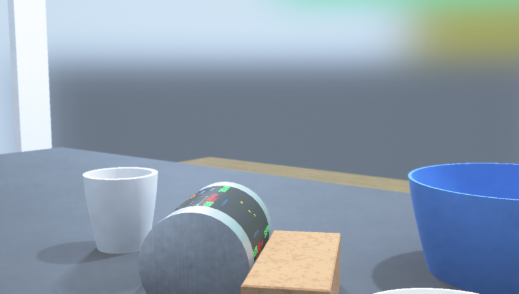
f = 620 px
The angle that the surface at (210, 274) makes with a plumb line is 0°.
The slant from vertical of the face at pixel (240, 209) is 53°.
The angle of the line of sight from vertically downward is 83°.
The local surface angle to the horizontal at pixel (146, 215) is 81°.
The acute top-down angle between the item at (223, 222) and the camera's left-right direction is 81°.
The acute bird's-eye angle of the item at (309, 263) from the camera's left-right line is 80°.
